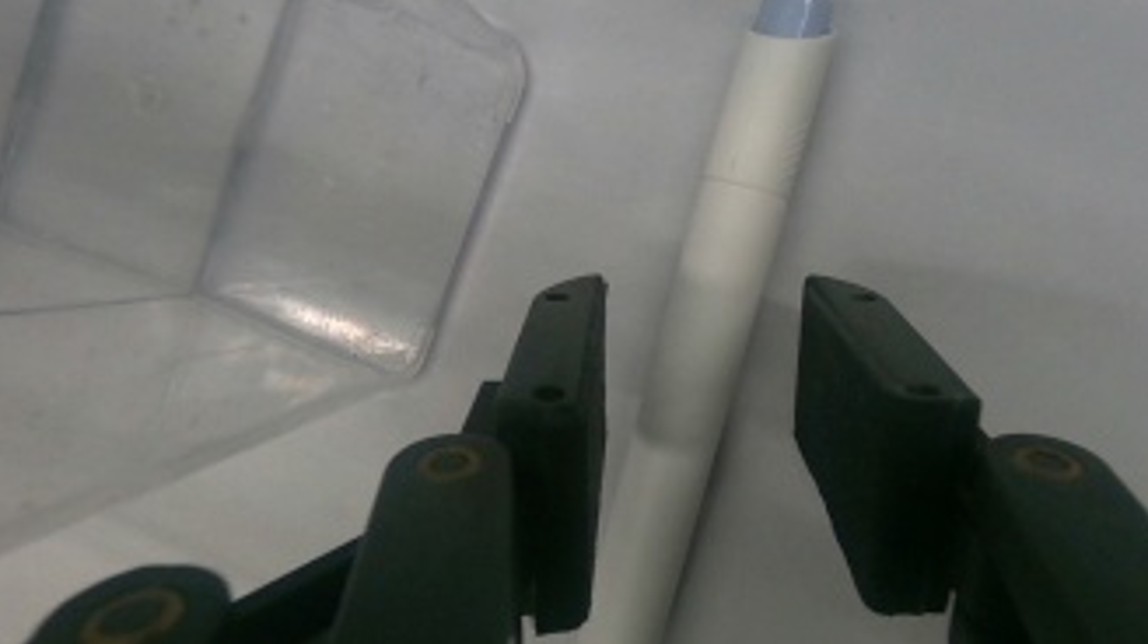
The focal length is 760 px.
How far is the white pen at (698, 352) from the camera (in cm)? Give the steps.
Actual span: about 1.3 cm
Edge pixels: (657, 341), (741, 365)
Apparent span = sqrt((741 - 657)^2 + (365 - 341)^2) = 87 px
Distance from the camera = focal length * actual span / apparent span = 760 * 1.3 / 87 = 11.4 cm
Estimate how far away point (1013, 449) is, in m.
0.068
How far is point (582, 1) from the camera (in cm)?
11.8
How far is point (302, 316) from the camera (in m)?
0.127
